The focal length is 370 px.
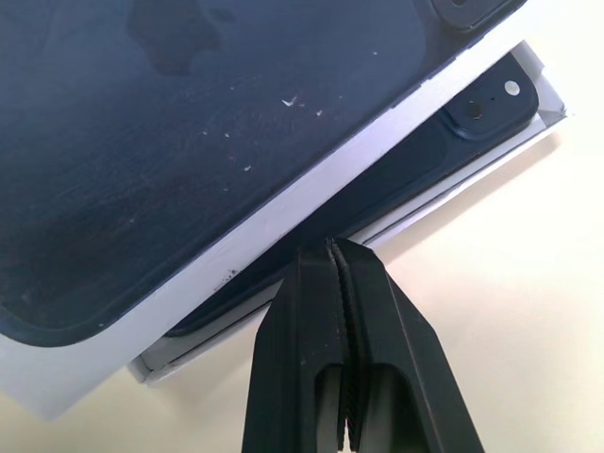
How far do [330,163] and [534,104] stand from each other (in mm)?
100

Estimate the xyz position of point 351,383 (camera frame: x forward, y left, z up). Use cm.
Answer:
(6.2, -0.9, -2.6)

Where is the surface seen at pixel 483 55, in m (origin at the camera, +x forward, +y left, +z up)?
(0.097, -0.049, 0.045)

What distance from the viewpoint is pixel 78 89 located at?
0.082m

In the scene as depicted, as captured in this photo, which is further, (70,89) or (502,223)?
(502,223)

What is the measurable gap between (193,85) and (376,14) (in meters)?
0.047

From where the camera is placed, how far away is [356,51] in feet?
0.287

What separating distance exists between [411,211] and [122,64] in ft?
0.307

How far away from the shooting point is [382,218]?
118 millimetres

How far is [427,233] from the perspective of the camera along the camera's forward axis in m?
0.142

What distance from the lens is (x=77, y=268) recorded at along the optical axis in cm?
7.5

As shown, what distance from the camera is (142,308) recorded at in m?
0.077

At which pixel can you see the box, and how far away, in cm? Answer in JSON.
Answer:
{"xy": [453, 192], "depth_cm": 13.1}

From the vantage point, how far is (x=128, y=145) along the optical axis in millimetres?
79

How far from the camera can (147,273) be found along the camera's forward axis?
0.078 m

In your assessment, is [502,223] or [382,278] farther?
[502,223]

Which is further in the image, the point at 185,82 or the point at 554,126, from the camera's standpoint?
the point at 554,126

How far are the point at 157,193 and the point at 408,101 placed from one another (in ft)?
0.203

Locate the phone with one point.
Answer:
(490, 104)
